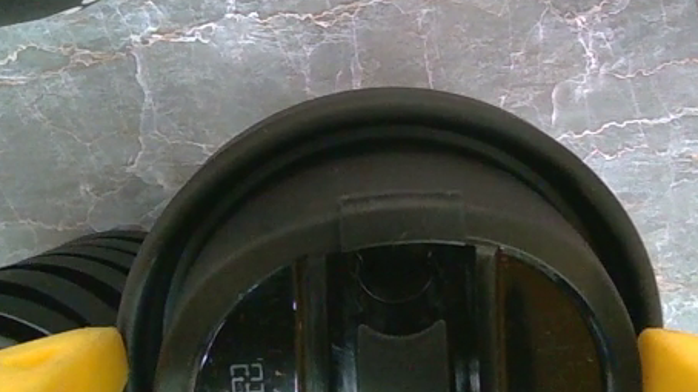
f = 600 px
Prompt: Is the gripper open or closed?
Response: Open

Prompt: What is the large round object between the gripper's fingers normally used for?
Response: Probably covering a drink cup

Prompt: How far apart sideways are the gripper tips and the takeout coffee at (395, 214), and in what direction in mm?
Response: Right by 2 mm.

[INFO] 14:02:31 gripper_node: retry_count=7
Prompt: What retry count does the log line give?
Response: 7

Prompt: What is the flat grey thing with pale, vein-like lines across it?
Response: A marble-look surface

